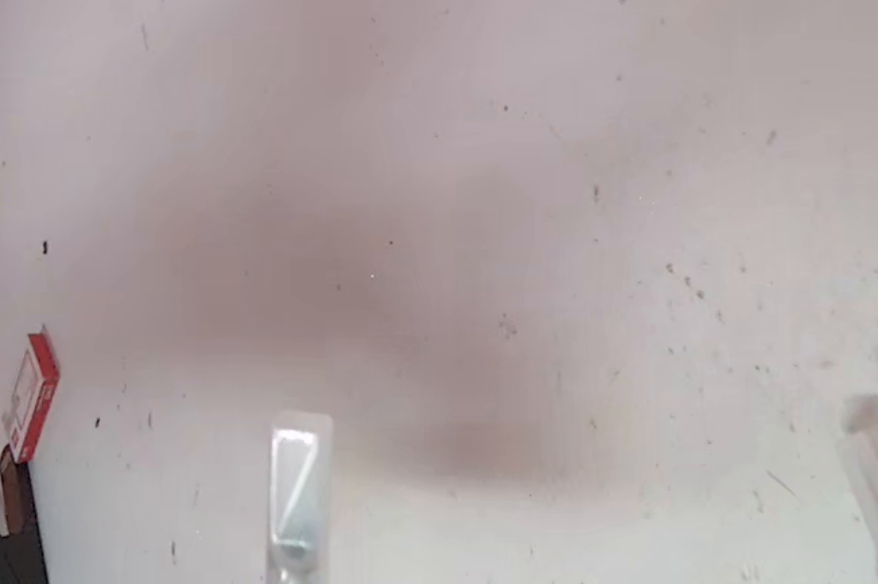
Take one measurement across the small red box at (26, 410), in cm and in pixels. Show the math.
Actual size: about 7.6 cm
Endpoints: (12, 455), (49, 341)
Size in pixels = sqrt((49 - 12)^2 + (455 - 341)^2) = 120 px
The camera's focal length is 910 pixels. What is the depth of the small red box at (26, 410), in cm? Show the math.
Distance from the camera = focal length * actual size / size in pixels = 910 * 7.6 / 120 = 57.6 cm
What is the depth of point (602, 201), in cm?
27.6
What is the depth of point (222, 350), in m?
0.427
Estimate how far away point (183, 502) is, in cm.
44.3
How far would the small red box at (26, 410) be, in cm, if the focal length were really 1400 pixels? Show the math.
Distance from the camera = focal length * actual size / size in pixels = 1400 * 7.6 / 120 = 88.7 cm
